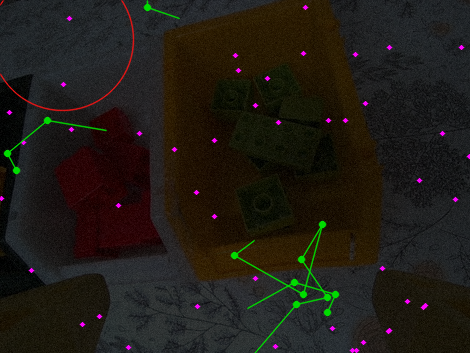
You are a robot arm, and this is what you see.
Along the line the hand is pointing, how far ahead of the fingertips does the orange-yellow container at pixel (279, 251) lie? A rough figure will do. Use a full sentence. For the fingertips to be even with the orange-yellow container at pixel (279, 251), the arm must advance 8cm.
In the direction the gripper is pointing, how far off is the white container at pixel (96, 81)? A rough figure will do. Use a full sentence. The fingertips would draw even with the white container at pixel (96, 81) after a forward move of 19cm.
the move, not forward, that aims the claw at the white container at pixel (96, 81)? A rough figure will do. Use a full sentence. To face the white container at pixel (96, 81) head-on, the hand should translate 12cm left and 4cm up.
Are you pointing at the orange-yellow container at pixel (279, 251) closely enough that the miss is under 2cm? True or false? False
